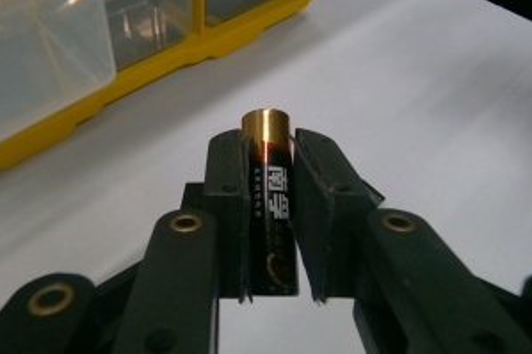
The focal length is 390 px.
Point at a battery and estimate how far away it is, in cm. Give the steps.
Position in the image: (266, 127)
Endpoints: (265, 109), (274, 293)
Size in pixels = √((274 - 265)² + (293 - 109)²) = 184 px
True size ≈ 4.3 cm
Depth = focal length · true size / size in pixels = 390 · 4.3 / 184 = 9.1 cm
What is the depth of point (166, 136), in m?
0.287
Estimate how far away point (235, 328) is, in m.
0.209
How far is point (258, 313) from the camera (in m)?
0.214
